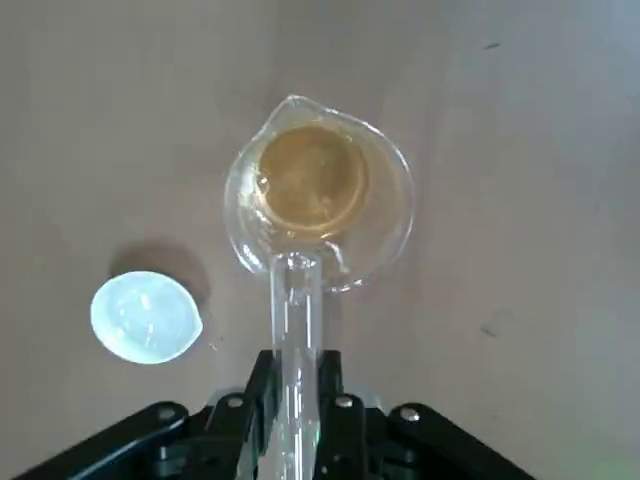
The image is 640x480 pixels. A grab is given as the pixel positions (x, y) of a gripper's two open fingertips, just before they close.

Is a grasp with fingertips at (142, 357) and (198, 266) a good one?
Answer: Yes

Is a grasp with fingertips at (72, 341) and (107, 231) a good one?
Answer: No

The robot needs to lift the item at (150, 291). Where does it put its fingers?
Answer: [[90, 275], [212, 334]]

